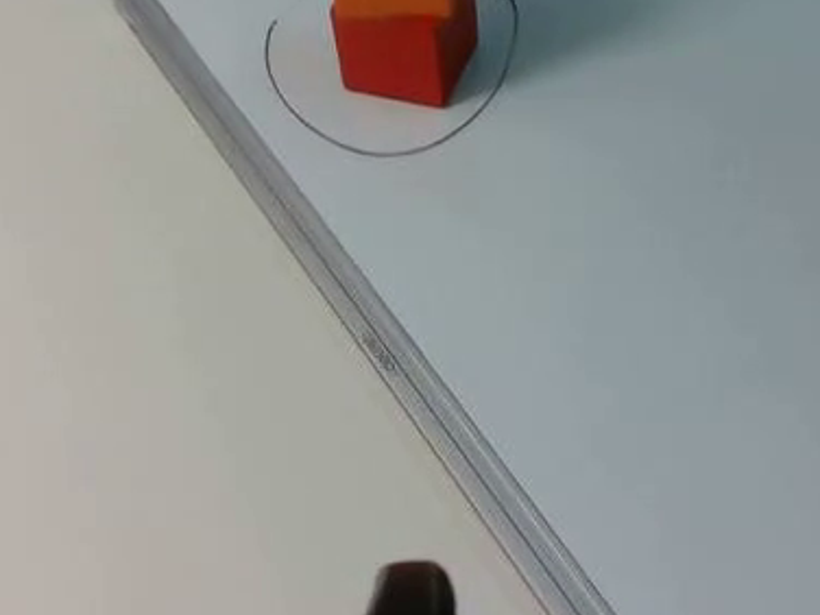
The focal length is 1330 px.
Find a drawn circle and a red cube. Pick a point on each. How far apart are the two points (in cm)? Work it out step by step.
Drawn circle: at (374, 127), depth: about 60.3 cm
Red cube: at (398, 57), depth: about 59.0 cm
Difference in the image plane: about 3.1 cm
Depth difference = 60.3 - 59.0 = 1.3 cm
Total distance = sqrt(difference in the image plane^2 + depth difference^2) = sqrt(3.1^2 + 1.3^2) = 3.4 cm
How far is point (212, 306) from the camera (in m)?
0.55
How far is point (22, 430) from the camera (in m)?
0.52
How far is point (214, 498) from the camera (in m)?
0.49
